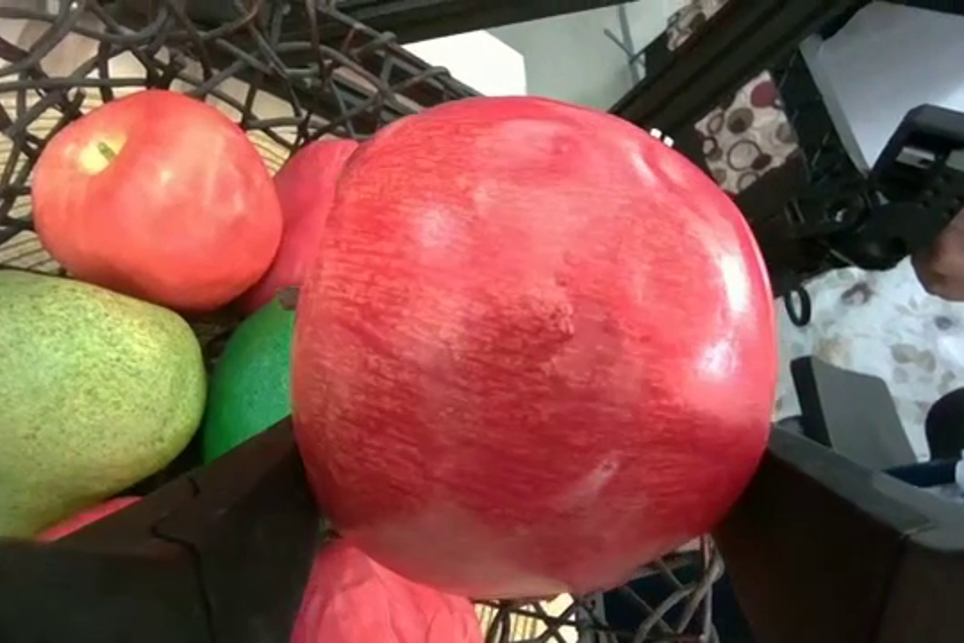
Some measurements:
Query: Can I get the width of the big red fruit seen at x=536, y=356 (meters)?
Result: 0.066 m.
Query: Ranking the apple seen at x=157, y=222 and the big red fruit seen at x=536, y=356 by distance from the camera, which comes out farther?
Result: The apple.
